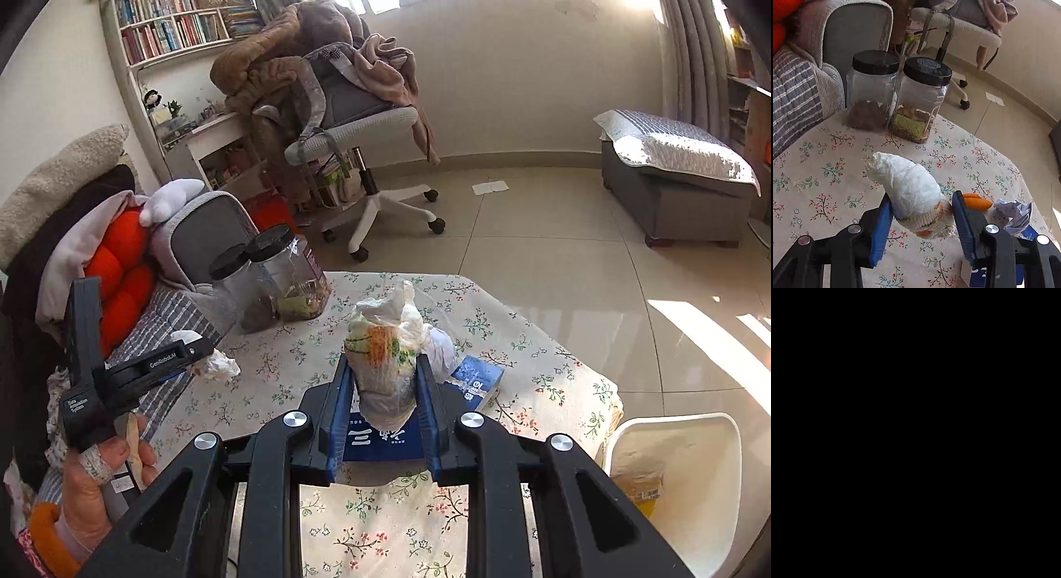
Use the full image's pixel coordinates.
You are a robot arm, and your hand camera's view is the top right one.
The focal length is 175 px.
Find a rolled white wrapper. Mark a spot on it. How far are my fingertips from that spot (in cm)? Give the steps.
Where the fingertips would meet: at (923, 198), depth ≈ 13.1 cm
Rolled white wrapper: at (911, 187), depth ≈ 10.6 cm
Forward = object depth - fingertip depth = 10.6 - 13.1 = -2.5 cm
Right of the fingertips ≈ -0.7 cm
Down from the fingertips ≈ -1.4 cm
Straight-line distance = sqrt(forward^2 + right^2 + down^2) = sqrt((-2.5)^2 + (-0.7)^2 + (-1.4)^2) = 2.9 cm
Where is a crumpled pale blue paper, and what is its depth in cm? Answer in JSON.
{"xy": [1015, 215], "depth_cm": 26.6}
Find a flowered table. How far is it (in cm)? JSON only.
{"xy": [814, 192], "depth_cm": 25.0}
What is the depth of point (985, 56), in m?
0.996
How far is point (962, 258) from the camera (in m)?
0.249
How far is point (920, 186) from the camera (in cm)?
10.8
